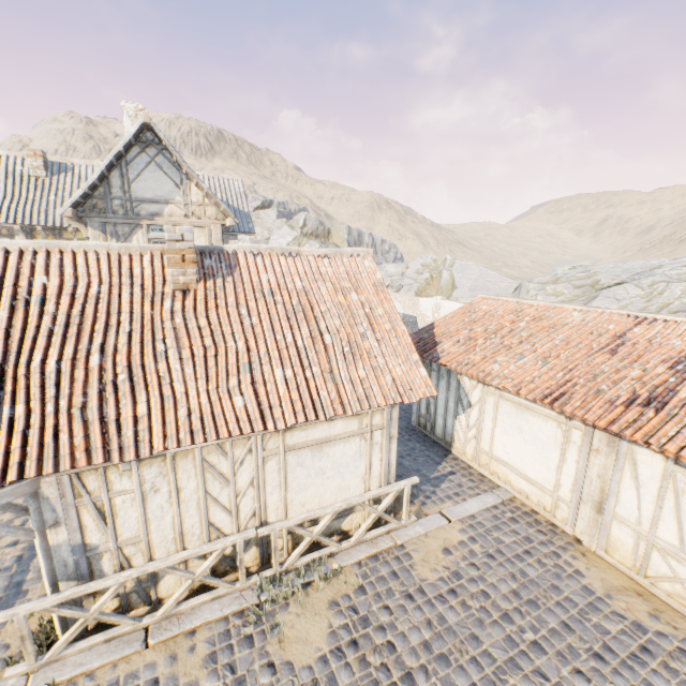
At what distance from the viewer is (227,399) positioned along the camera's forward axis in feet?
19.2

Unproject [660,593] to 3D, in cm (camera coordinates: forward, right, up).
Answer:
(604, 560, -441)

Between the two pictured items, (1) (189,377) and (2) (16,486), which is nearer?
(2) (16,486)

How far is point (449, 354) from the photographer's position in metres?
9.62

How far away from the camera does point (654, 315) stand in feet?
26.9

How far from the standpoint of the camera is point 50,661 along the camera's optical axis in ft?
16.1

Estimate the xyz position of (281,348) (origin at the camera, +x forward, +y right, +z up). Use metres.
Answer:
(6.79, -1.22, -0.12)

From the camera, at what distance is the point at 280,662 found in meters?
5.05

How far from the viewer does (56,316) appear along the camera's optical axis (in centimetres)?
573

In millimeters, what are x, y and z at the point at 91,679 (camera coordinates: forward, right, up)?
(4840, -3547, -4742)

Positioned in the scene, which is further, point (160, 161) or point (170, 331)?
point (160, 161)

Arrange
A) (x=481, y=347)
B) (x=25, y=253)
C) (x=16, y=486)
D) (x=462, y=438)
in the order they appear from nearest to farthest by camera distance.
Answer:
(x=16, y=486)
(x=25, y=253)
(x=481, y=347)
(x=462, y=438)

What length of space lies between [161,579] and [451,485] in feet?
22.4

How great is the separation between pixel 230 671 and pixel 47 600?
2735mm

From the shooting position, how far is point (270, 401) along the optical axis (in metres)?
6.16

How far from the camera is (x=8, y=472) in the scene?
4484 mm

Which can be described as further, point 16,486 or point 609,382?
point 609,382

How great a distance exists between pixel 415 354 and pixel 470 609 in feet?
15.5

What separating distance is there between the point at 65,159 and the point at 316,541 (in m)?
18.9

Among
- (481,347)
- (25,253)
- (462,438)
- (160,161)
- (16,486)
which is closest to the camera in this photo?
(16,486)

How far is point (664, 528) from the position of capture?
19.5ft

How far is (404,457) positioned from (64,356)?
8610 millimetres

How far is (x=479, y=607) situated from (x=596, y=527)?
121 inches
